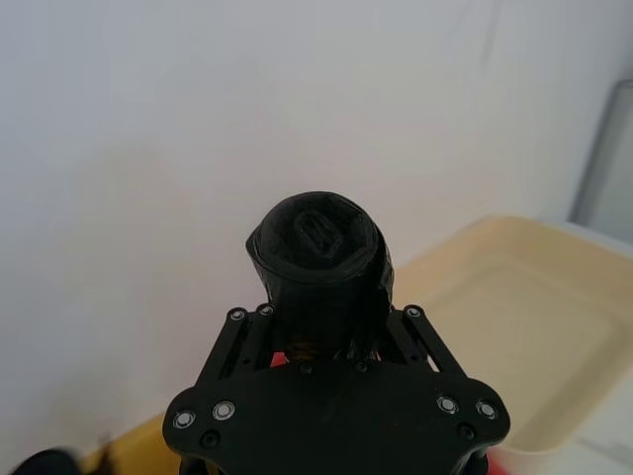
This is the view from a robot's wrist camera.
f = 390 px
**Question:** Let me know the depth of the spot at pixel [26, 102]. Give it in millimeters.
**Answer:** 209

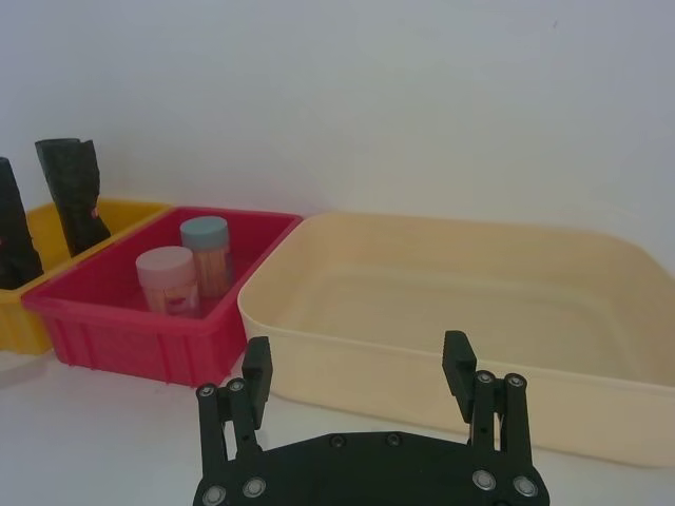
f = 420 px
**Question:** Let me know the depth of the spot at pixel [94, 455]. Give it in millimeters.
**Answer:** 292

